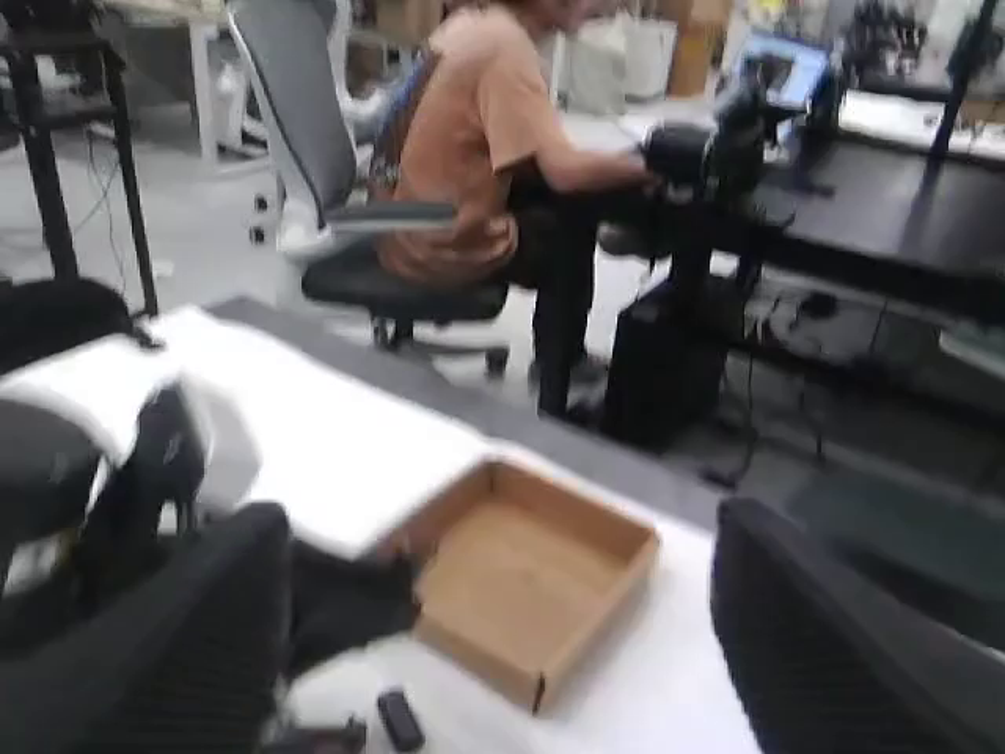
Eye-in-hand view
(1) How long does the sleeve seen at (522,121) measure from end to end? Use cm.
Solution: 19.9 cm.
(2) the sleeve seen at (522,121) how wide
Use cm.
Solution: About 12.9 cm, judging by the image.
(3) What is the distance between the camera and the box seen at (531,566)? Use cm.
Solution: The camera is 56.2 cm from the box seen at (531,566).
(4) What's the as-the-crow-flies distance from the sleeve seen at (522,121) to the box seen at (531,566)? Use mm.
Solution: Approximately 1024 mm.
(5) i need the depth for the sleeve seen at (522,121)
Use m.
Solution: Close to 1.413 m.
